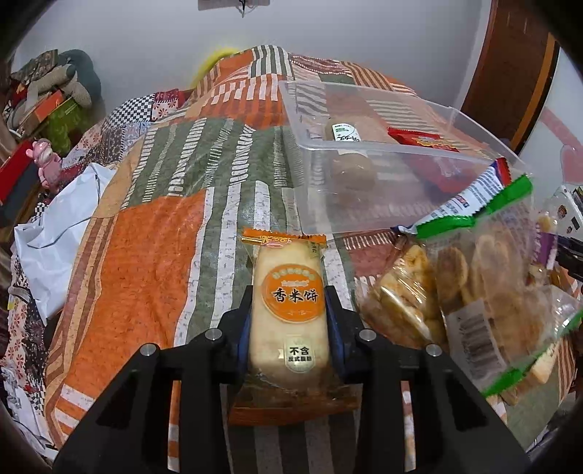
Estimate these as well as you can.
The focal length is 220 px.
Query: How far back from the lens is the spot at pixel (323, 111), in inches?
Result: Depth: 8.8 inches.
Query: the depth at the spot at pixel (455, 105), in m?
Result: About 1.532 metres from the camera.
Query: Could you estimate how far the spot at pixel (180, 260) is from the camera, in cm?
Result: Approximately 14.6 centimetres.
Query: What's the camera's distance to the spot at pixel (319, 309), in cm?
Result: Roughly 9.4 centimetres.
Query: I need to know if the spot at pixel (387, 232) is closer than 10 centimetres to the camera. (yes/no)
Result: no
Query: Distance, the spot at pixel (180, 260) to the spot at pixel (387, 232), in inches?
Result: Roughly 6.1 inches.
